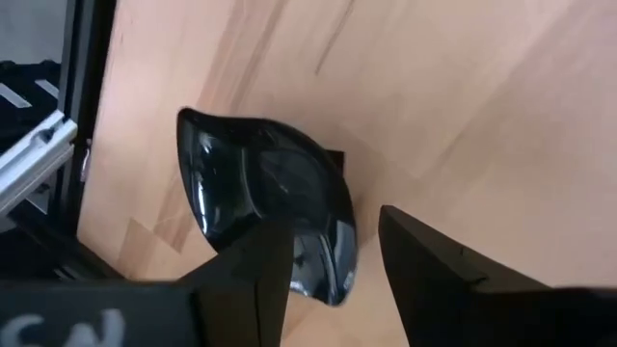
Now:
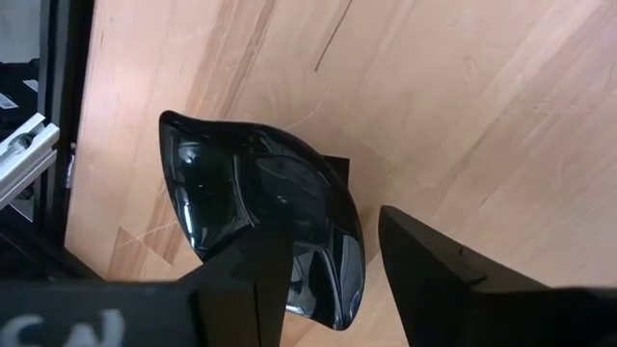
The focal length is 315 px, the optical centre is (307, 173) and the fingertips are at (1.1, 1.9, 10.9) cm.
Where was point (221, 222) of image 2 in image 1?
[233, 204]
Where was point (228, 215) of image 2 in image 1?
[238, 200]
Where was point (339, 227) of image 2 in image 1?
[334, 214]
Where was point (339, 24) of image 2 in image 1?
[338, 31]
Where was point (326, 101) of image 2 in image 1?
[325, 100]
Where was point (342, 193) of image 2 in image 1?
[339, 183]
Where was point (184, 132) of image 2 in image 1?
[200, 127]
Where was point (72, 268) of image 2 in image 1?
[84, 258]
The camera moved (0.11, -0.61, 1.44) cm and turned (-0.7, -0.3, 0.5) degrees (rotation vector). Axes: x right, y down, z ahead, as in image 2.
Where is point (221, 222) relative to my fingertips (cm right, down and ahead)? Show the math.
Same point in image 1: (233, 204)
Lens distortion: small
Corrected for the turn = (233, 204) rotated by (0.7, 0.3, -0.5) degrees = (235, 201)
Shift in y = 201 - 222 = -21 px
Pixels from centre = 201 - 173 = 28 px
Depth = (focal length · move down - pixels from centre · move ahead) / shift = (315 · (-0.61) - 28 · 1.44) / (-21) = (-192.15 - 40.32) / (-21) = -232.47 / (-21) = 11.1 cm
Right of the camera = (x - centre x) · depth / focal length = (221 - 307) · 11.1 / 315 = -3.0 cm
Down from the camera = (y - centre y) · depth / focal length = (222 - 173) · 11.1 / 315 = 1.7 cm
From the fingertips = (right, down, depth) - fingertips = (-3.0, 1.7, 11.1) - (1.1, 1.9, 10.9) = (-4.1, -0.2, 0.2) cm
Between the fingers? maybe
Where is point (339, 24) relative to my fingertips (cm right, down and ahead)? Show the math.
Same point in image 1: (338, 31)
Lens distortion: small
Corrected for the turn = (338, 31) rotated by (0.7, 0.3, -0.5) degrees = (339, 26)
Shift in y = 26 - 24 = 2 px, too small to triangulate
Depth ≈ 11.7 cm
Right of the camera = (x - centre x) · depth / focal length = (339 - 307) · 11.7 / 315 = 1.2 cm
Down from the camera = (y - centre y) · depth / focal length = (24 - 173) · 11.7 / 315 = -5.5 cm
From the fingertips = (right, down, depth) - fingertips = (1.2, -5.5, 11.7) - (1.1, 1.9, 10.9) = (0.1, -7.4, 0.8) cm
Between the fingers? no
